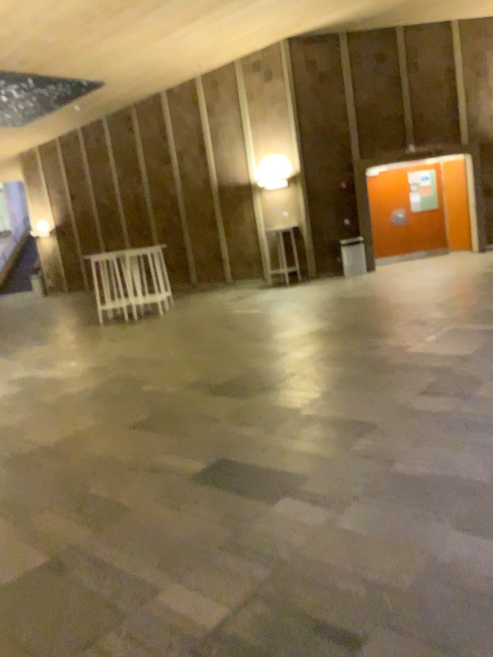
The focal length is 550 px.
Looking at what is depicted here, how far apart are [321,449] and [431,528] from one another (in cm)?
96

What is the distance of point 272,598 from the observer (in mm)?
1842

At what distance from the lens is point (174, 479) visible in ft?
9.53

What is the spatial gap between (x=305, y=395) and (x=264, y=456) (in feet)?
3.50

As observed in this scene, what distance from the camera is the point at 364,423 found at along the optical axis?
10.8ft

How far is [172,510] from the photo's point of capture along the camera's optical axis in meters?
2.58

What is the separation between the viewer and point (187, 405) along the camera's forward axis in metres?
4.13

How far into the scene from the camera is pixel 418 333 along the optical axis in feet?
16.4

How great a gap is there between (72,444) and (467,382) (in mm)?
2677

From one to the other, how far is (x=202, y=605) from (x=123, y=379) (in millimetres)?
3249

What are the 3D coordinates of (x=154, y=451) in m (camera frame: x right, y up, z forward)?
(-0.55, -0.79, 3.32)

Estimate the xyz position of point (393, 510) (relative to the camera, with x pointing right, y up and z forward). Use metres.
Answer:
(0.61, -0.78, 2.28)

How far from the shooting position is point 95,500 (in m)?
2.82

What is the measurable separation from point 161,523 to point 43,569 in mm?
511

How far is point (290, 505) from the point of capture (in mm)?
2457

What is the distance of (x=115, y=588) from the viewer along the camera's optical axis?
204cm

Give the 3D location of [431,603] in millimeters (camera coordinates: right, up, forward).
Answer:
(577, -874, 1711)

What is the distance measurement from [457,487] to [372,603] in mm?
862
